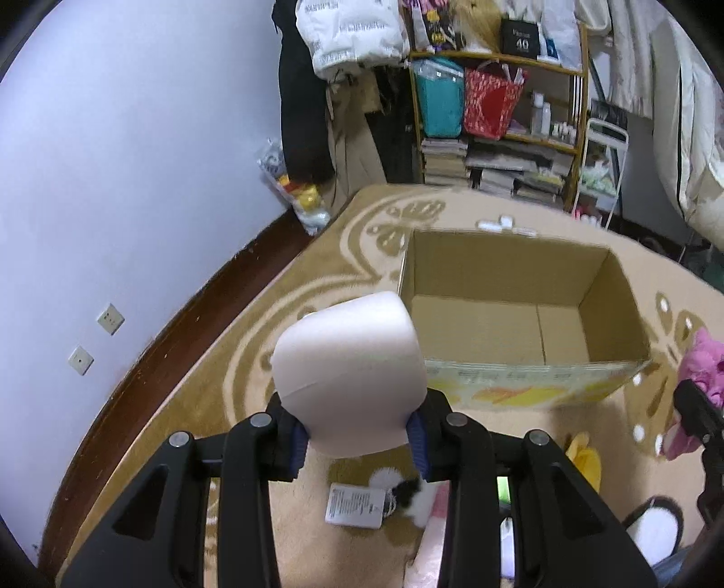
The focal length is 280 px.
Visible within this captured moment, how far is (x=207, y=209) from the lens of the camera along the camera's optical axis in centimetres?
94.6

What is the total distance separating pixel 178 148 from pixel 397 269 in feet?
3.003

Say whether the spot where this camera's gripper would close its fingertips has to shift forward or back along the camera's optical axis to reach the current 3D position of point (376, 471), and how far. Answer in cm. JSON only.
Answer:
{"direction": "forward", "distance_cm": 9.6}

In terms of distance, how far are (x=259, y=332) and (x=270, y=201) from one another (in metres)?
0.995

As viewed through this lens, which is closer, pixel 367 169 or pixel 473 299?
pixel 473 299

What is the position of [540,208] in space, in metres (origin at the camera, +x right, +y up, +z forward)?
(0.381, 0.182, 0.472)

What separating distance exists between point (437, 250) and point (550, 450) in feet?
0.817

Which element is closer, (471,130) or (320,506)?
(320,506)

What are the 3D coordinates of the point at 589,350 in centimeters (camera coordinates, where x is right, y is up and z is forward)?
(28.3, -6.7, 24.9)

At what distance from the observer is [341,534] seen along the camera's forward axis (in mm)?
184

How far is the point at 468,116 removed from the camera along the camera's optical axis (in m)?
0.805

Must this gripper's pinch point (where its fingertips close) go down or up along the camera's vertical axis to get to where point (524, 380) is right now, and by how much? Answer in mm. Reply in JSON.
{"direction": "down", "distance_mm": 30}

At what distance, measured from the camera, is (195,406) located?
304 millimetres

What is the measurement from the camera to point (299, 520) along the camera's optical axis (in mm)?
195

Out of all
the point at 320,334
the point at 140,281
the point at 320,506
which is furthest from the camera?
the point at 140,281

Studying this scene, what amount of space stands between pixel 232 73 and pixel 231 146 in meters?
0.331

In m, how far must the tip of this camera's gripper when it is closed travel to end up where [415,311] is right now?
0.219

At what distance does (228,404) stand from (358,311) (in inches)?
11.81

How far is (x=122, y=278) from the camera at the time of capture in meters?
0.720

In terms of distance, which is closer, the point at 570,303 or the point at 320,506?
the point at 320,506

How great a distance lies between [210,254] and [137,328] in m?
0.432

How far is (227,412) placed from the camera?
297 mm

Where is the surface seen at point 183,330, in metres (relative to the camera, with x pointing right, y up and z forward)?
(-0.712, -0.143, 0.975)

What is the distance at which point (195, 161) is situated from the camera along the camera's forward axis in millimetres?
822

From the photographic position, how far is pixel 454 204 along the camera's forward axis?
511 mm

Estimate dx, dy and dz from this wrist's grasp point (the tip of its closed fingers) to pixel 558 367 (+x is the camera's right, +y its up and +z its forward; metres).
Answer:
(0.143, -0.016, 0.026)

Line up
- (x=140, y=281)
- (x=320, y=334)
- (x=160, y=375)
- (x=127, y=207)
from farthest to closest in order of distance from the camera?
(x=160, y=375) > (x=140, y=281) > (x=127, y=207) > (x=320, y=334)
